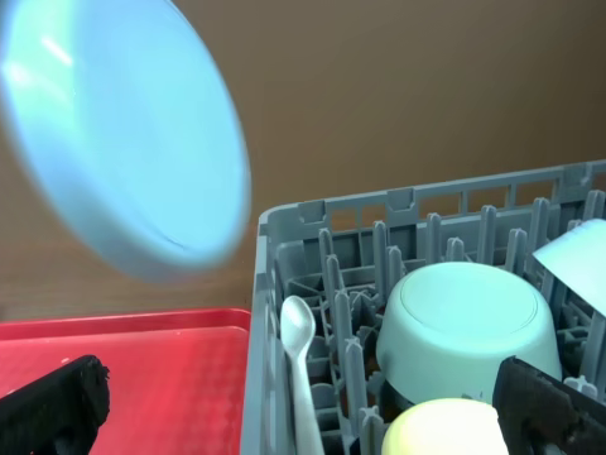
Work out how far point (x=24, y=87) is from the camera's viewpoint.
Roughly 16.4 cm
Work out how far point (x=19, y=276) is from the camera's viewpoint.
Roughly 59.7 cm
Work out how far point (x=258, y=393) is from the camera's viewpoint.
Roughly 20.8 cm
Work out how far point (x=20, y=267) is from the camera's viewpoint.
Roughly 62.4 cm
Work out how far point (x=413, y=25) is from the camera's viewpoint.
Roughly 52.2 cm
Work out how far point (x=346, y=406) is from the camera's viewpoint.
Roughly 29.6 cm
What's the z-distance of point (x=381, y=92) from the camera?
Roughly 55.8 cm
what's the real distance point (x=381, y=92) to point (x=24, y=87)
Roughly 46.9 cm
